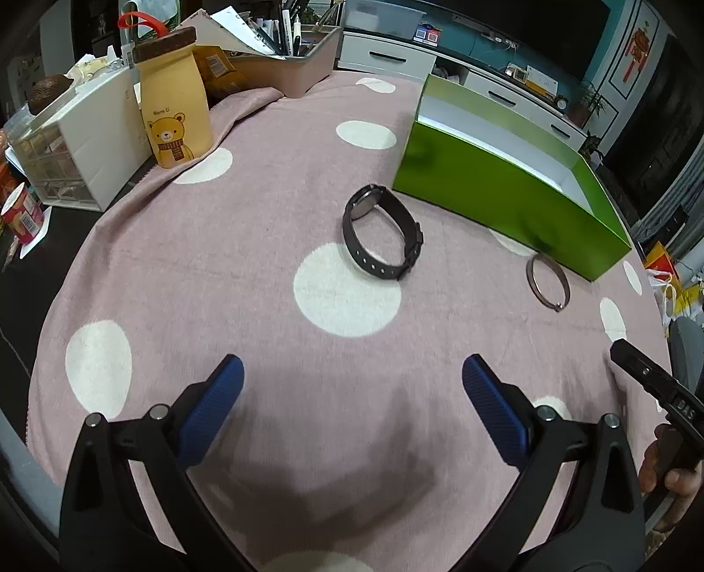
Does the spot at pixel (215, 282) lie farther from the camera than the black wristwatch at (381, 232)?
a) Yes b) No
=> b
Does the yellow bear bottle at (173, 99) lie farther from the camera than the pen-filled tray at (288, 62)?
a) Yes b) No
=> b
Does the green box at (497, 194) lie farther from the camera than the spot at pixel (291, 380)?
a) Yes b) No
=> a
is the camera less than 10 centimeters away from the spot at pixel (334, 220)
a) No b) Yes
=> a
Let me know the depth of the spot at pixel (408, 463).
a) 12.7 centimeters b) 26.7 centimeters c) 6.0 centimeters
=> a
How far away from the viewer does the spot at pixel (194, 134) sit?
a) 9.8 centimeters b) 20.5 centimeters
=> b
